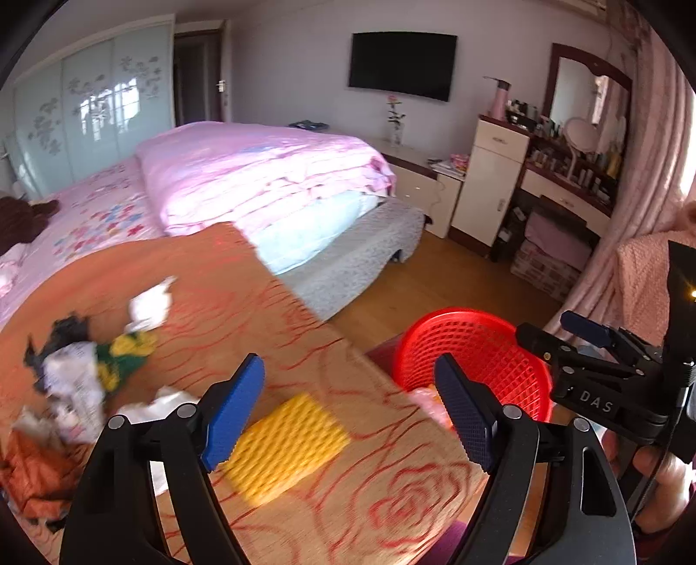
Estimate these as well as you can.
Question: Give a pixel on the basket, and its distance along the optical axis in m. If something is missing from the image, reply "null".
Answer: x=478, y=347, 0.353 meters

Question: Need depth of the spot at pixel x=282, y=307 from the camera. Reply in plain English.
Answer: The depth is 0.251 meters.

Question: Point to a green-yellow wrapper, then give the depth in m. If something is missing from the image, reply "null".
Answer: x=126, y=354, 0.157 meters

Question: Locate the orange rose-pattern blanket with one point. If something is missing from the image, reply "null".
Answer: x=244, y=313

